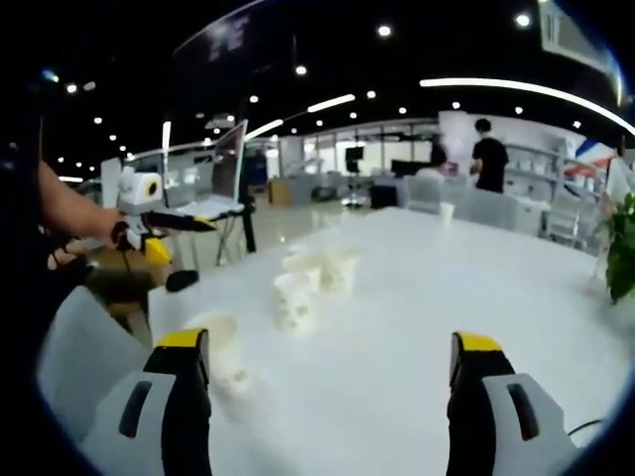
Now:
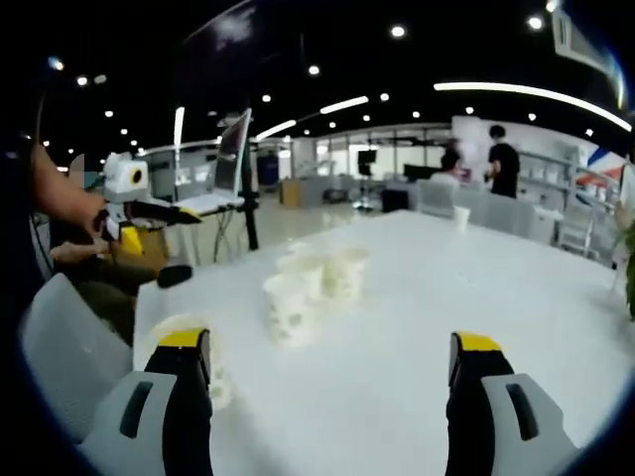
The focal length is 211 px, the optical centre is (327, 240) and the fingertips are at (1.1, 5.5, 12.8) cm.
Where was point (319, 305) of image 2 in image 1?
[320, 300]
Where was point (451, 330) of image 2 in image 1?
[451, 329]
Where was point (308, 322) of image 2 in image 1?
[313, 313]
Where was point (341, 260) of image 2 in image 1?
[337, 258]
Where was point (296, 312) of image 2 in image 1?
[303, 304]
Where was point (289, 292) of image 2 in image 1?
[295, 287]
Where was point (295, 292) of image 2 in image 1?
[300, 287]
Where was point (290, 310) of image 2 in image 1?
[298, 303]
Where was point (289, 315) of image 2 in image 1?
[297, 307]
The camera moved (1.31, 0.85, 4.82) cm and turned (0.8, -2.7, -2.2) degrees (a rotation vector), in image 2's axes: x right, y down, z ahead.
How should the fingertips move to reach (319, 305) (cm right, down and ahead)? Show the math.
Same point in image 1: (320, 300)
Lens distortion: small
With the camera's turn undone = (320, 300) rotated by (-0.8, 2.7, 2.2) degrees = (328, 303)
Shift in x = 328 − 319 = 9 px, too small to triangulate
Estimated depth ≈ 33.9 cm
Right of the camera ≈ -1.3 cm
Down from the camera ≈ 10.8 cm
From the fingertips = (right, down, depth) − fingertips = (-1.3, 10.8, 33.9) − (1.1, 5.5, 12.8) = (-2.4, 5.3, 21.1) cm
Between the fingers? no
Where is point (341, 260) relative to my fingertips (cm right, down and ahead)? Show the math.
Same point in image 1: (337, 258)
Lens distortion: small
With the camera's turn undone = (337, 258) rotated by (-0.8, 2.7, 2.2) degrees = (346, 262)
Shift in x = 346 − 341 = 5 px, too small to triangulate
Estimated depth ≈ 32.0 cm
Right of the camera = (x − centre x) × depth ÷ focal length = (341 − 327) × 32.0 ÷ 211 = 2.1 cm
Down from the camera = (y − centre y) × depth ÷ focal length = (260 − 240) × 32.0 ÷ 211 = 3.0 cm
From the fingertips = (right, down, depth) − fingertips = (2.1, 3.0, 32.0) − (1.1, 5.5, 12.8) = (1.0, -2.5, 19.2) cm
Between the fingers? no
